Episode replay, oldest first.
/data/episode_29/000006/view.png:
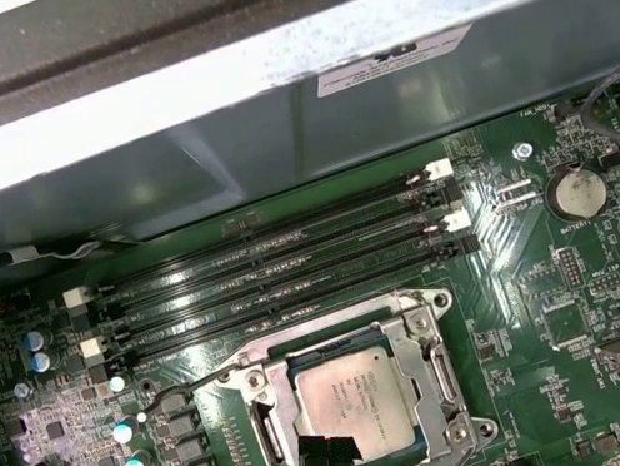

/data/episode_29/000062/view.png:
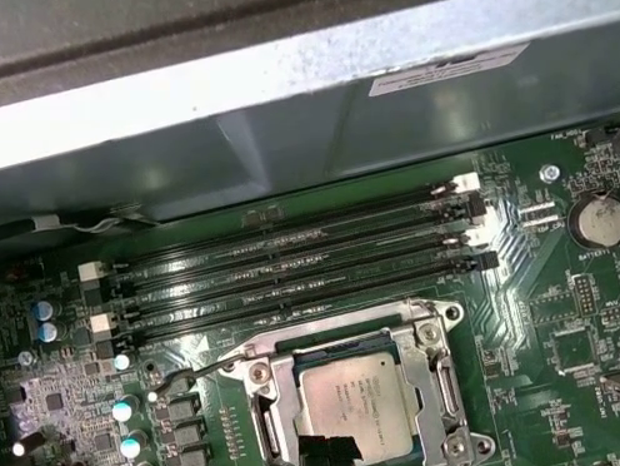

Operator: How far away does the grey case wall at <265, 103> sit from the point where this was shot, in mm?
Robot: 58 mm.
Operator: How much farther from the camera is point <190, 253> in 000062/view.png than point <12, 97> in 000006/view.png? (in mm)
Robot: 147 mm.
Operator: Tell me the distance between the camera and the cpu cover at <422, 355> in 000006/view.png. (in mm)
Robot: 197 mm.
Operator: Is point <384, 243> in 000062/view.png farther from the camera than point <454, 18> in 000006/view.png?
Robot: Yep.
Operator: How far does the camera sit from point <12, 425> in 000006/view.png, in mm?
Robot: 198 mm.
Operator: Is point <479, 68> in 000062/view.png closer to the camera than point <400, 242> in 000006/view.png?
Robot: Yep.
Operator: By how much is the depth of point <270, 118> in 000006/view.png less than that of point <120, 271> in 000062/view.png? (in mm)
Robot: 93 mm.
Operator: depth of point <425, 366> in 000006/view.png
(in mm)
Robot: 196 mm.
